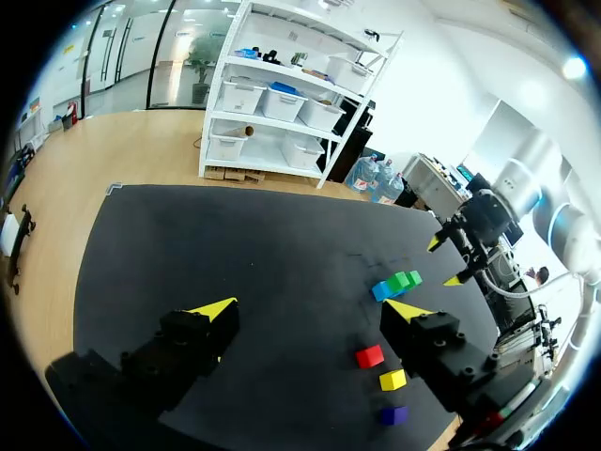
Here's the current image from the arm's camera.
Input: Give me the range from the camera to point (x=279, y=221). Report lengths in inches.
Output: Estimated at 15.7 inches.
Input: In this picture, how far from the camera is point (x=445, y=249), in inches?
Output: Its depth is about 26.0 inches.
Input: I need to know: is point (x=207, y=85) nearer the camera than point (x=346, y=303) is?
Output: No
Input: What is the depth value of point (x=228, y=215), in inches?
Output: Roughly 13.9 inches from the viewpoint.
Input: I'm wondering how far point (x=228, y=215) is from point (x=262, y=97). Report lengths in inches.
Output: Approximately 51.7 inches.
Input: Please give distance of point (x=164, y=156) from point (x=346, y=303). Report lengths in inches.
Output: Best guess: 75.8 inches.
